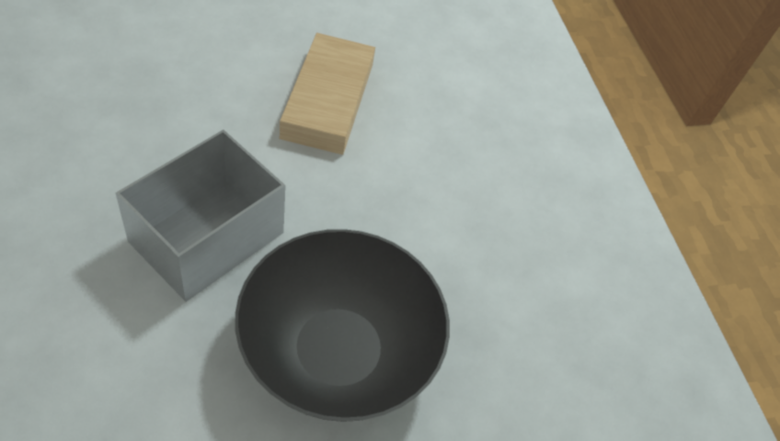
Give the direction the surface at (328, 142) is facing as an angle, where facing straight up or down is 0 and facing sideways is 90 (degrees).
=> 90
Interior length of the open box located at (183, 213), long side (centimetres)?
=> 12.0
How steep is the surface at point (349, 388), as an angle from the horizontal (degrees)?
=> 12
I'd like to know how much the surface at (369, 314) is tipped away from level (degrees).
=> 13
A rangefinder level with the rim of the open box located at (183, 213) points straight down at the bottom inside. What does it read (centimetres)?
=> 7.9
